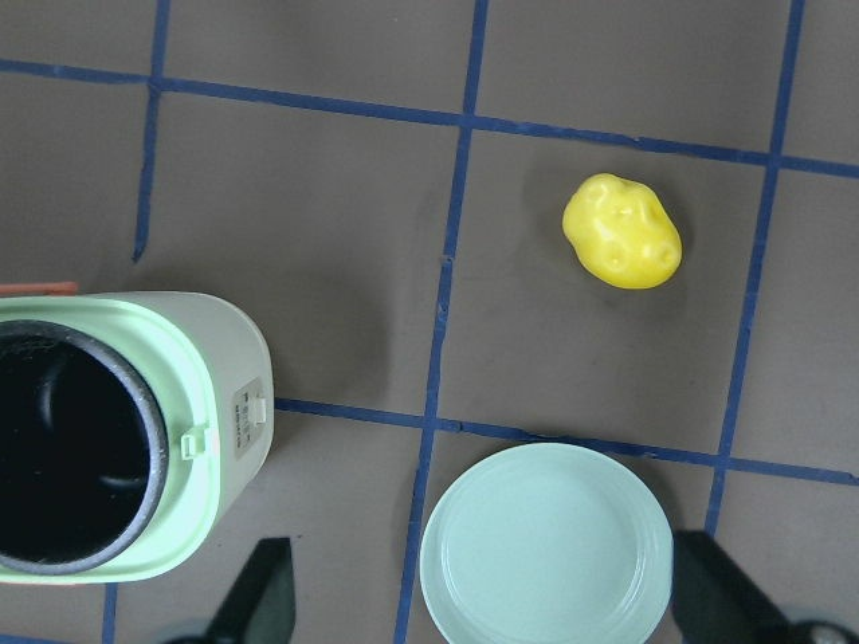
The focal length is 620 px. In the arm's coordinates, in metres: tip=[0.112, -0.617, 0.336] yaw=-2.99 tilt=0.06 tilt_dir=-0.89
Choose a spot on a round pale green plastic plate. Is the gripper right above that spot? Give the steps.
Round pale green plastic plate: at (546, 544)
Spot straight below the gripper: (462, 376)
Error right in the picture ≈ 0.067 m
Error up in the picture ≈ -0.139 m
Picture right, in the arm's axes = (cos(yaw), sin(yaw)) = (cos(-2.99), sin(-2.99)) = (-0.989, -0.151)
Picture up, in the arm's axes = (-sin(yaw), cos(yaw)) = (0.151, -0.989)
Move = error right * picture right + error up * picture up = 0.067 * (-0.989, -0.151) + (-0.139) * (0.151, -0.989) = (-0.087, 0.127) m
Goal = tip + move = (0.112, -0.617) + (-0.087, 0.127) = (0.025, -0.490) m
Distance to move = sqrt((-0.087)^2 + 0.127^2) = 0.154 m
Lined up (within 0.02 m)? 0.154 >= 0.02, so no
